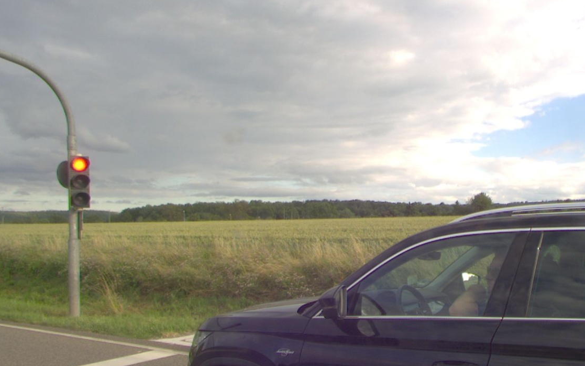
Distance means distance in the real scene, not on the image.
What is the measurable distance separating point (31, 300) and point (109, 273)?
2.17 m

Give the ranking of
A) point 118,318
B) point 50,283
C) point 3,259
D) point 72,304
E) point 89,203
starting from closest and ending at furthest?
point 118,318
point 89,203
point 72,304
point 50,283
point 3,259

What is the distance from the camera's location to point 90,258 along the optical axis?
17.7 meters

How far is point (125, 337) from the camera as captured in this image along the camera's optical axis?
8.71m

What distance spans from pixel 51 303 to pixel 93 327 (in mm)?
5664

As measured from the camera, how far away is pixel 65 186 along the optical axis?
40.5ft

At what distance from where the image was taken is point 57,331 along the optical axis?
9.50m

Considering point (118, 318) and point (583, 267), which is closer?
point (583, 267)

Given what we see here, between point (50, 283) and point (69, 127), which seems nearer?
point (69, 127)

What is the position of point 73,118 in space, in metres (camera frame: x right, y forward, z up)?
(-4.81, 12.43, 1.31)

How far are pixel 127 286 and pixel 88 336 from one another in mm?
6902

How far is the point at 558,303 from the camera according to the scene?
210cm

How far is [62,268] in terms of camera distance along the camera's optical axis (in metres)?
18.6

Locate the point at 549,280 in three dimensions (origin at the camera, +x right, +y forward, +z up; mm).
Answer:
(1074, 2012, -388)

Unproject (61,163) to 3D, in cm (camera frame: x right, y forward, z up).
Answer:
(-504, 1225, 34)

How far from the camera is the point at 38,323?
10690 mm

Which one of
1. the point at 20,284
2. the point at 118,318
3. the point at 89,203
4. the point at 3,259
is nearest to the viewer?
the point at 118,318

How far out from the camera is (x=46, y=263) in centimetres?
1999

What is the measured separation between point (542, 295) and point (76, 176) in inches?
449

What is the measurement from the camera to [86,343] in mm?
8299

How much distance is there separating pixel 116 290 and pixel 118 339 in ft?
25.6

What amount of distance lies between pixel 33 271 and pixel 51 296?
6191 millimetres

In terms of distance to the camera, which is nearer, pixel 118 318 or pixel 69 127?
pixel 118 318
